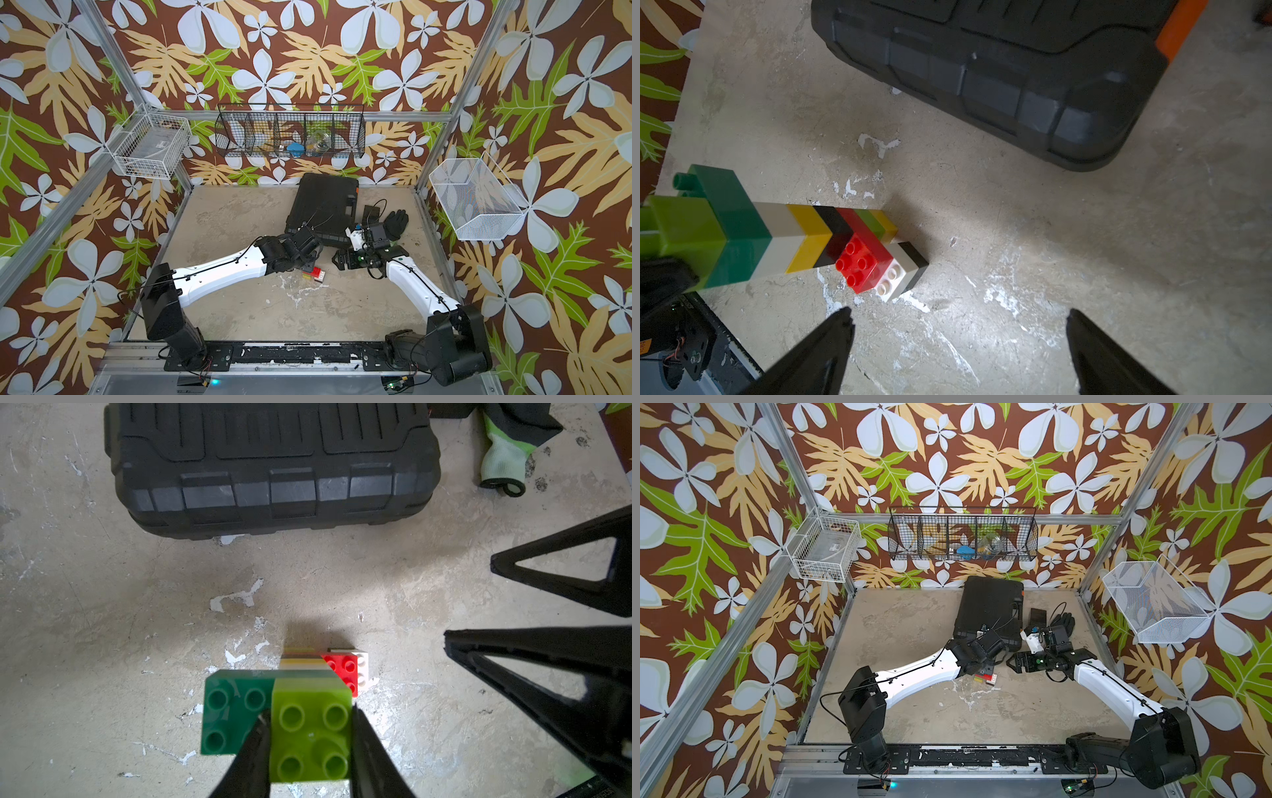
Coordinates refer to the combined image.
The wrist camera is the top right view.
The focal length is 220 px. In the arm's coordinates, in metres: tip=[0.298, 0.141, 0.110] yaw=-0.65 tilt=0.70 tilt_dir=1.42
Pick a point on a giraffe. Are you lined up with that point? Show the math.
Giraffe: pixel (804, 238)
Where the gripper would land if lowered vertically: (1000, 277)
Error right in the image ≈ -0.104 m
Error up in the image ≈ 0.031 m
Image right, in the arm's axes = (cos(yaw), sin(yaw)) = (cos(-0.65), sin(-0.65)) = (0.796, -0.605)
Image up, in the arm's axes = (-sin(yaw), cos(yaw)) = (0.605, 0.796)
Move = error right * image right + error up * image up = -0.104 * (0.796, -0.605) + 0.031 * (0.605, 0.796) = (-0.064, 0.088) m
Goal = tip + move = (0.298, 0.141) + (-0.064, 0.088) = (0.234, 0.229) m
Distance to move = sqrt((-0.064)^2 + 0.088^2) = 0.109 m
Lined up (within 0.02 m)? 0.109 >= 0.02, so no
